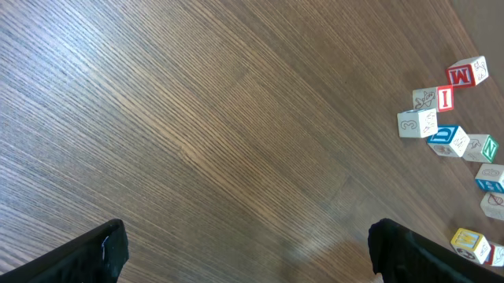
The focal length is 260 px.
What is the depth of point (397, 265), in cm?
8.1
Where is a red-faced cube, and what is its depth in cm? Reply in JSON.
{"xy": [468, 71], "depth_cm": 32.6}
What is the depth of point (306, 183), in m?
0.27
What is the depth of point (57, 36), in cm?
18.4
